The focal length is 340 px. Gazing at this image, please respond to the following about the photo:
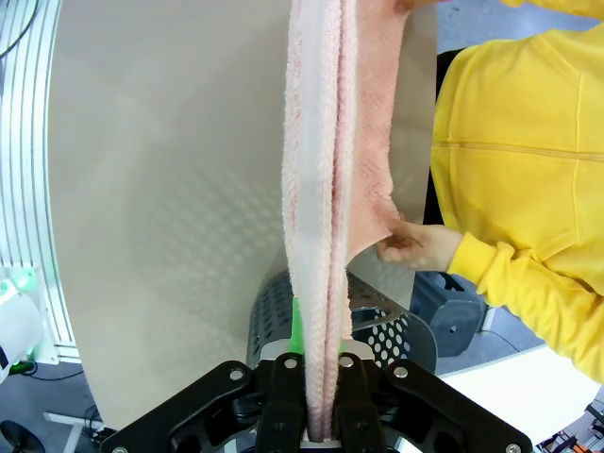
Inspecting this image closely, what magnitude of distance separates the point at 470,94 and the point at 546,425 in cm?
130.1

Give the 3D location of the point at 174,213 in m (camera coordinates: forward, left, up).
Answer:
(0.462, 0.182, 0.027)

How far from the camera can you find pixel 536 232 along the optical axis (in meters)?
0.363

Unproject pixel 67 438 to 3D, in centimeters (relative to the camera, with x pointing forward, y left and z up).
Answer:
(148.6, 147.6, -128.8)

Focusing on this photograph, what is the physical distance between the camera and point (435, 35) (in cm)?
46.8

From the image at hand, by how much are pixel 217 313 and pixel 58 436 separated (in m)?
2.065

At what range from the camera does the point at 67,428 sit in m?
1.468

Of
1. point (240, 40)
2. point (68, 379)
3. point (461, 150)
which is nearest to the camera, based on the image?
point (240, 40)

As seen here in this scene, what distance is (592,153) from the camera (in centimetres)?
26.2

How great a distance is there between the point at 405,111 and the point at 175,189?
14.26 inches

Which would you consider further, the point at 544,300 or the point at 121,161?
the point at 121,161

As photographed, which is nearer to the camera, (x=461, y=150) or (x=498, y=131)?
(x=498, y=131)

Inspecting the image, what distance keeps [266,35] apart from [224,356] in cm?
50.3

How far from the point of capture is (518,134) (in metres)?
0.360

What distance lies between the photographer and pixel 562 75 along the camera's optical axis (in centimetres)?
28.3

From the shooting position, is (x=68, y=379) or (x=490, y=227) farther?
(x=68, y=379)

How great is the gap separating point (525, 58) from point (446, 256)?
0.291m

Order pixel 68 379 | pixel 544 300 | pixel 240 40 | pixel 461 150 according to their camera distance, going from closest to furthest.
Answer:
pixel 544 300
pixel 240 40
pixel 461 150
pixel 68 379

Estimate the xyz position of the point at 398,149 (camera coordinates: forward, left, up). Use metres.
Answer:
(0.506, -0.148, 0.129)

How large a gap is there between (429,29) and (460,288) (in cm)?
115.2

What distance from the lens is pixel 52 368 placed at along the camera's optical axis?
4.396ft

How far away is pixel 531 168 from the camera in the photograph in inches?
13.72

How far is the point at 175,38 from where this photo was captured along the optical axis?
39.5 cm
